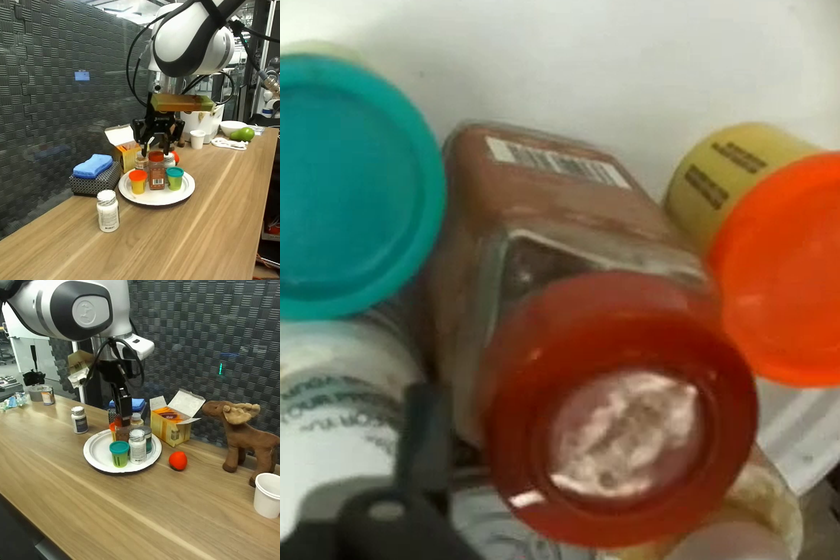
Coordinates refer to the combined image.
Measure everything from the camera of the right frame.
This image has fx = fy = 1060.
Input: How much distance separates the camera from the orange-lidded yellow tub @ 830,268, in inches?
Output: about 8.7 in
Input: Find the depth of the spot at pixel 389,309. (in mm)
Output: about 218 mm
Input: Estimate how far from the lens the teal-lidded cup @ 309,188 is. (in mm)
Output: about 196 mm
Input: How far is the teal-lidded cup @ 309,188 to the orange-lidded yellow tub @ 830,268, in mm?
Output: about 106 mm
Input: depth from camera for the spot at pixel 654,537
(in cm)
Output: about 18.1 cm
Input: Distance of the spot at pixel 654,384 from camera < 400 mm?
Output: yes
